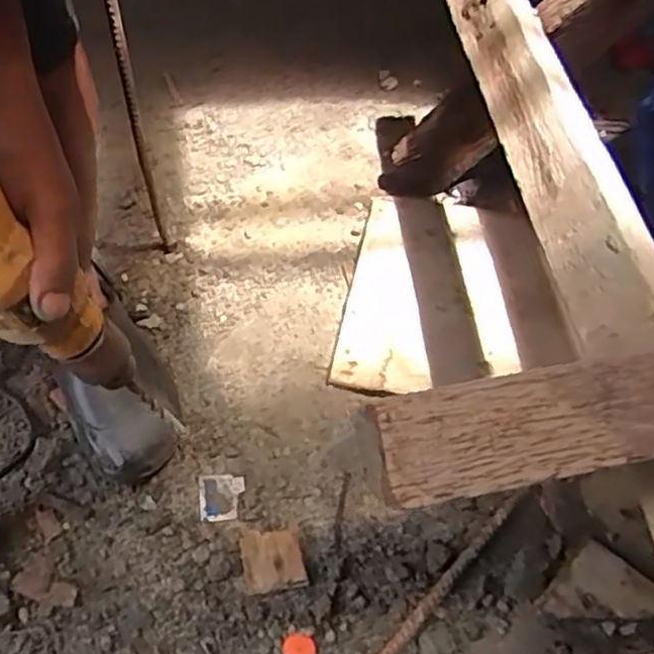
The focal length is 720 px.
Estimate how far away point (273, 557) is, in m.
0.66
